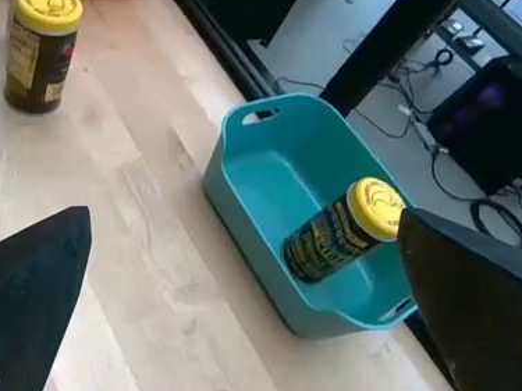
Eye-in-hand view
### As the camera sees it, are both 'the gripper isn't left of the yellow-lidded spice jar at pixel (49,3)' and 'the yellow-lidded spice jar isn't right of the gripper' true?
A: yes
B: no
A

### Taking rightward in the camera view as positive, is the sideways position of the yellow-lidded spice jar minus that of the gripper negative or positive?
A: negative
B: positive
A

